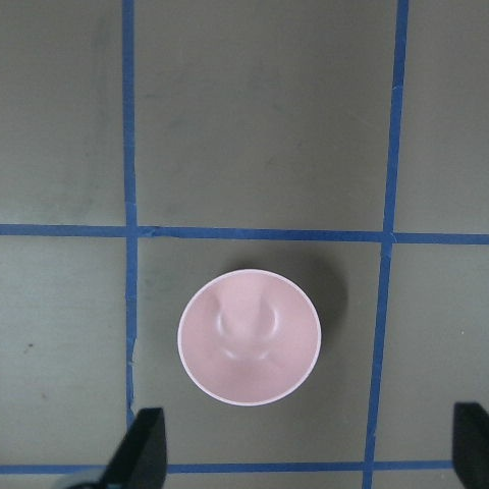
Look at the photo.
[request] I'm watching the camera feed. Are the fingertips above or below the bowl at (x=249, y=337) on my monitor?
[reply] Below.
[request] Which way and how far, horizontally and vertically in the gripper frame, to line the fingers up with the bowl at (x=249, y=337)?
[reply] Left by 3.5 centimeters; down by 5.6 centimeters.
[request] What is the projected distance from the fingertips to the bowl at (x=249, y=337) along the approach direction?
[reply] Approximately 27.3 centimeters.
